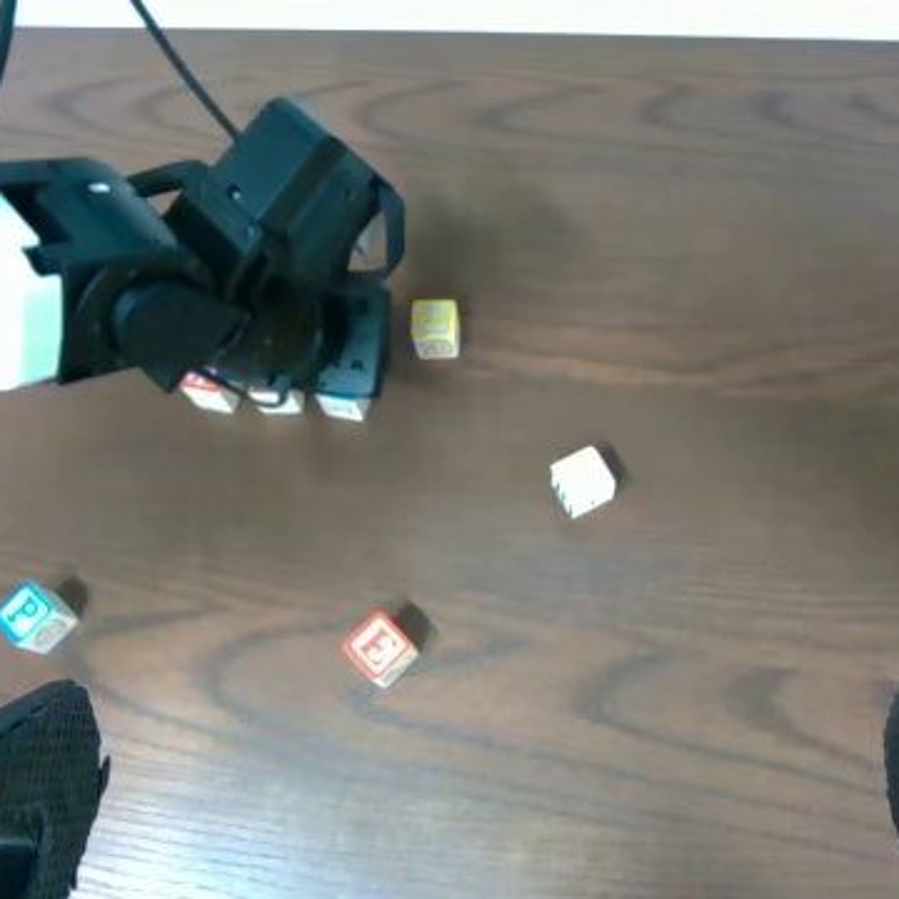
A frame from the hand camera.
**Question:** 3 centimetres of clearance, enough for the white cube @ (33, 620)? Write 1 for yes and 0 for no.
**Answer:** 0

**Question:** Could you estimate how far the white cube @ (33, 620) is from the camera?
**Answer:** 0.499 metres, roughly.

